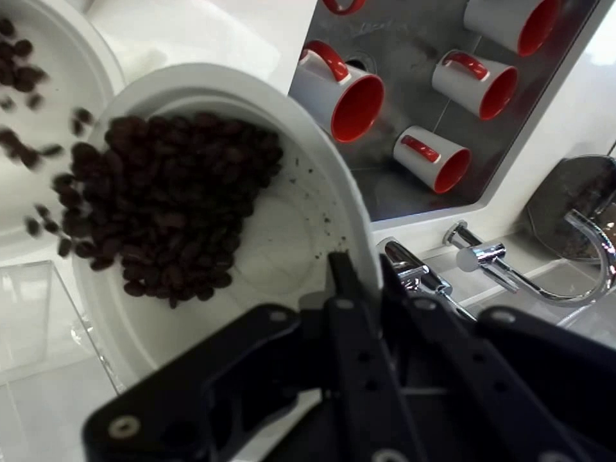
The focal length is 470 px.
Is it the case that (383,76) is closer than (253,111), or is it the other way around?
(253,111)

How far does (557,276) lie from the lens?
93.6 centimetres

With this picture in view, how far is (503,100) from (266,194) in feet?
2.344

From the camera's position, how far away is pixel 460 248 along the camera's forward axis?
81.5cm

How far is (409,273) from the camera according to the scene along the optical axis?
0.622 meters

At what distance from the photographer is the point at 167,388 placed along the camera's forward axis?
0.301ft

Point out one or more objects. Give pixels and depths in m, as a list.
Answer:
- sink (405, 77): 0.786 m

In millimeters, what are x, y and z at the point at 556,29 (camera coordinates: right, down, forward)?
(381, -311, 764)

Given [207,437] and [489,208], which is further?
[489,208]

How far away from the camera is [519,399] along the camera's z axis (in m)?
0.088

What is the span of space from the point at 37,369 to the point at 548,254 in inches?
37.33

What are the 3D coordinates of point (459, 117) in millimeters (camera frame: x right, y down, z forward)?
(273, -205, 880)

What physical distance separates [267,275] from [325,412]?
11.7cm

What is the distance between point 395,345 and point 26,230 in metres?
0.232

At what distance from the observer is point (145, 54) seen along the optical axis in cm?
28.3

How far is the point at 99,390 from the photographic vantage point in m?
0.428

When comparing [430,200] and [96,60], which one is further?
[430,200]

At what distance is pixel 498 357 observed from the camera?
0.102 metres
